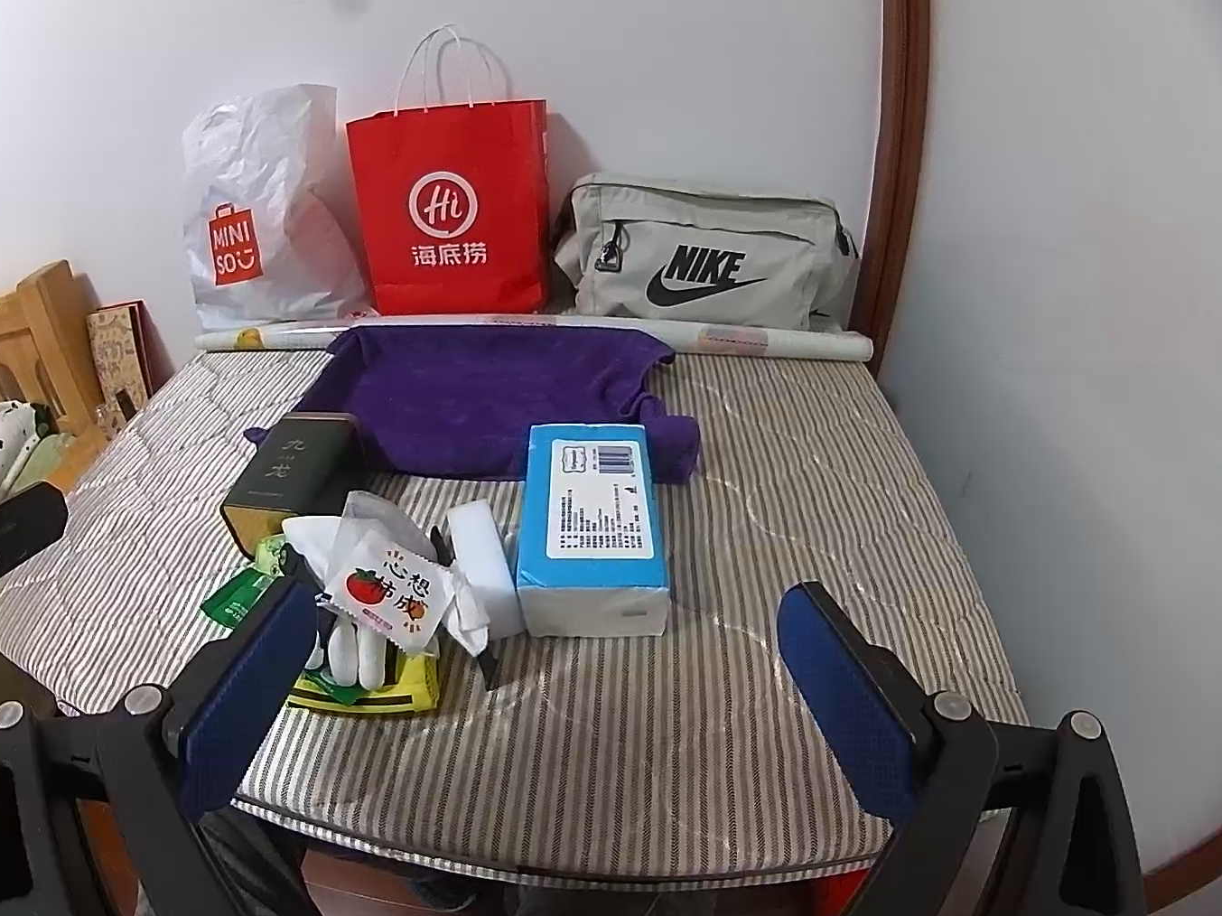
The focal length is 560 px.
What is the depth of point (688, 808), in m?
0.248
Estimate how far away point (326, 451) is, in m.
0.406
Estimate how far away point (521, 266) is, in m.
0.670
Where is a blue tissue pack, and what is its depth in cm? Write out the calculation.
Position in the image: (589, 546)
Endpoints: (519, 530), (660, 530)
Size in pixels = 660 - 519 = 141 px
Actual size ≈ 8.8 cm
Distance = focal length * actual size / size in pixels = 560 * 8.8 / 141 = 35.0 cm
